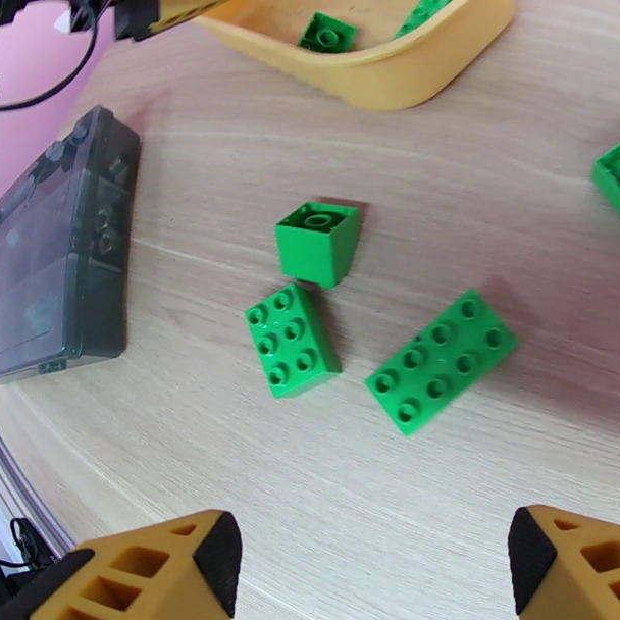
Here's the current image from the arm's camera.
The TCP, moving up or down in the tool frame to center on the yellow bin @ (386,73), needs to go 0.108 meters up.
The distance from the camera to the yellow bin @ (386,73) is 0.179 meters.
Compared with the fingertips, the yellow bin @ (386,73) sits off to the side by 0.007 meters to the right.
